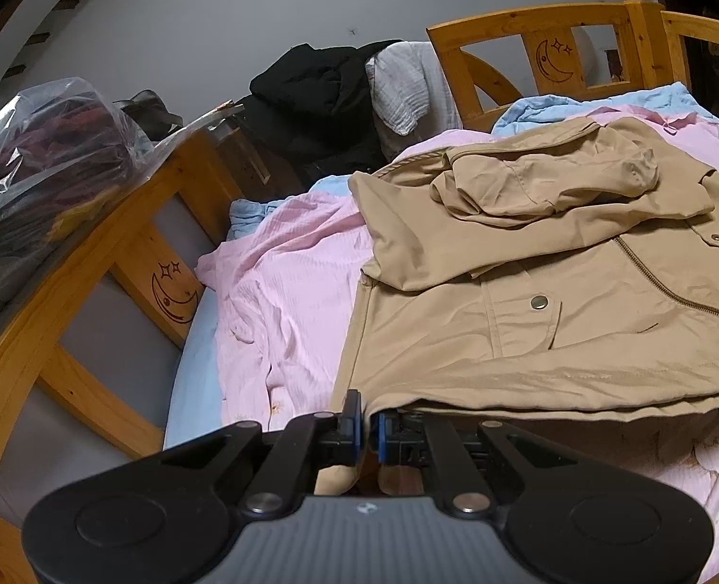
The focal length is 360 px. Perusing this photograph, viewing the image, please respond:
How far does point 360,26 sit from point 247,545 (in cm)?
224.4

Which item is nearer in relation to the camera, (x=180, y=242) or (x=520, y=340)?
(x=520, y=340)

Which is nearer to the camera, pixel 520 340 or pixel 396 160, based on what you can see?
pixel 520 340

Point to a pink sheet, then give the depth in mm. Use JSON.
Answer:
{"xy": [288, 308], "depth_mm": 384}

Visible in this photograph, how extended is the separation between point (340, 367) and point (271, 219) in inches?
11.86

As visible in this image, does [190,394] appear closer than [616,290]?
No

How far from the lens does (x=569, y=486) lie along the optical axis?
5.5 cm

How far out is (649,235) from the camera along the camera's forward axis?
0.263 m

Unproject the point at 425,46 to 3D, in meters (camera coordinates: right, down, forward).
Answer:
(0.179, -0.705, 0.826)

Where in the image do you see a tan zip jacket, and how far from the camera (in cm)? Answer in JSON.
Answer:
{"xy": [531, 327], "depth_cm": 25.1}

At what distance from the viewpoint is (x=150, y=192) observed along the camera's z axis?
1.524ft

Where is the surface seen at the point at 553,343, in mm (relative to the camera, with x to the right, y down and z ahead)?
(144, 37, 235)

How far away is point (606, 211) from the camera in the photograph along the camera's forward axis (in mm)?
278

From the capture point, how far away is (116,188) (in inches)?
13.72

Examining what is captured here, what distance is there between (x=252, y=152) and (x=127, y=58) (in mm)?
1738

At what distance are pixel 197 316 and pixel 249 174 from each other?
0.513 m

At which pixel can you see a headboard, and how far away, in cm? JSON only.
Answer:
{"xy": [531, 46], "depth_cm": 49.9}

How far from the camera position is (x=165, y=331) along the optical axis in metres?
0.430

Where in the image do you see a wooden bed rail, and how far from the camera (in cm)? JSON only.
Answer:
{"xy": [126, 251], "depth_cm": 38.9}

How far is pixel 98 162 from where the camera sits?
297mm

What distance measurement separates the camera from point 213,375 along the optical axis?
367 mm
